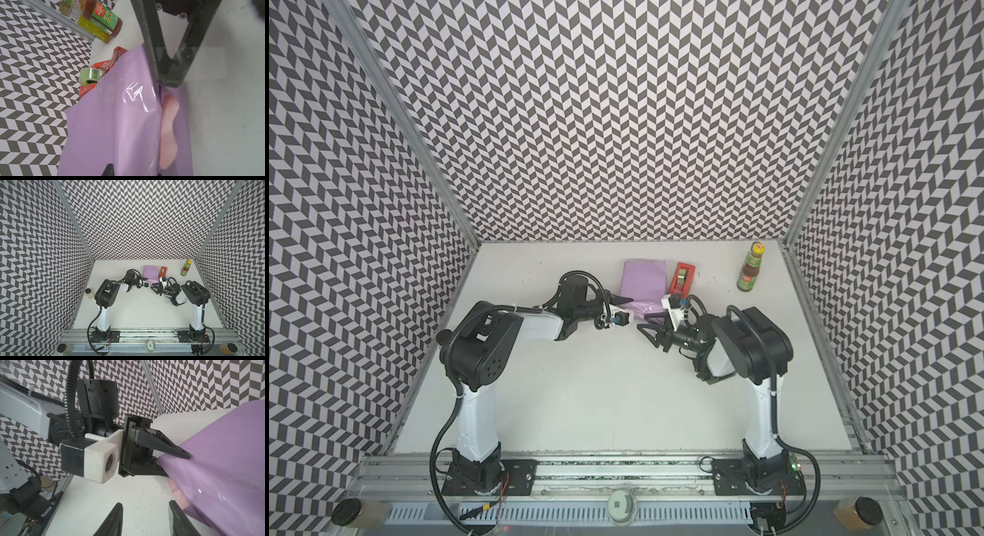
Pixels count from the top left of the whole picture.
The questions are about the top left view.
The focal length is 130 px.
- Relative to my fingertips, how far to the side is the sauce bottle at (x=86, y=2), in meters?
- I'd say 0.095 meters to the left.
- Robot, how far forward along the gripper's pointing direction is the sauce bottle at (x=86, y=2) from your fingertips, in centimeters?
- Around 34.4 centimeters forward.
